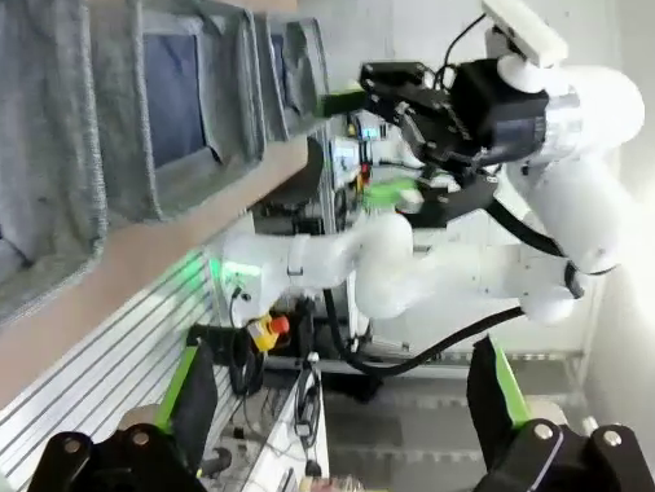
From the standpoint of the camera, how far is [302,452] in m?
1.19

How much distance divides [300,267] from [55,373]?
1.778 ft

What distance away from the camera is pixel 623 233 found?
1.280 ft

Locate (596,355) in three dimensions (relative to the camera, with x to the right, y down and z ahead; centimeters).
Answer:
(216.3, 89.2, 327.9)

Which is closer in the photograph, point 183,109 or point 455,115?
point 455,115

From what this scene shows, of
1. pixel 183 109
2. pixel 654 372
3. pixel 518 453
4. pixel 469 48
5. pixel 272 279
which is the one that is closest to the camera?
pixel 518 453

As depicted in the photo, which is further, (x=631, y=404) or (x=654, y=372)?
(x=631, y=404)

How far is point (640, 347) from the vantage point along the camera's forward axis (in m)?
2.50

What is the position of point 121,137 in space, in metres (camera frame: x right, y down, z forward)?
(-0.178, -0.092, 0.369)

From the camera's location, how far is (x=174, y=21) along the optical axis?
50.3 cm

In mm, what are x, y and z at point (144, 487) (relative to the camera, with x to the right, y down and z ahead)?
(-37, 50, 83)

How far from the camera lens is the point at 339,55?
331.6 centimetres

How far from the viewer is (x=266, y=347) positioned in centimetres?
107.4

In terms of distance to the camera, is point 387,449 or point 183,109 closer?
point 183,109

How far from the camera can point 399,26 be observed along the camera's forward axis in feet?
10.38

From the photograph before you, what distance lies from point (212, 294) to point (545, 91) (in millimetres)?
775

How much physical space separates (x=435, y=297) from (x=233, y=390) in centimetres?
50.9

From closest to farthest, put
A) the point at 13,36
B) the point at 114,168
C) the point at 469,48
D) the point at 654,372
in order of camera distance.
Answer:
the point at 13,36 < the point at 114,168 < the point at 654,372 < the point at 469,48

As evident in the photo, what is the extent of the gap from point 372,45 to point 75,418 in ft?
10.73

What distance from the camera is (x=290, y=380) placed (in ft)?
3.91

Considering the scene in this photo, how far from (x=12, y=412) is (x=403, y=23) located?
3.40m

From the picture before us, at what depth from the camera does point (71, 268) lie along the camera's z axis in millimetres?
292

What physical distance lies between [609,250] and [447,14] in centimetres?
321.0
